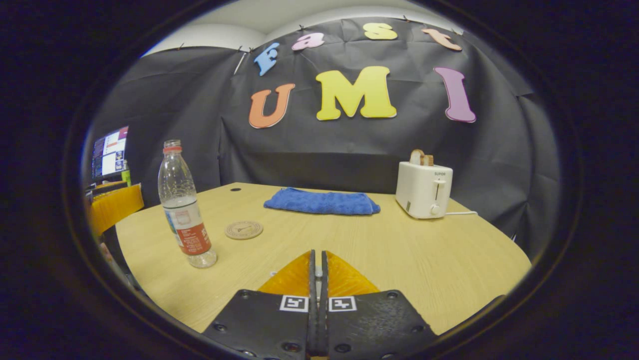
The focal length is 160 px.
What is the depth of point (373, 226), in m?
0.359
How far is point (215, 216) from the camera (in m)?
0.380
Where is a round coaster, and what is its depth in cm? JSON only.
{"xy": [243, 230], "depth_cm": 31.7}
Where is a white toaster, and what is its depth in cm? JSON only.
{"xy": [423, 190], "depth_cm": 35.4}
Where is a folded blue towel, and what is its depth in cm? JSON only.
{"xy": [322, 201], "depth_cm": 50.0}
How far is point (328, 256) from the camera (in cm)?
13.6
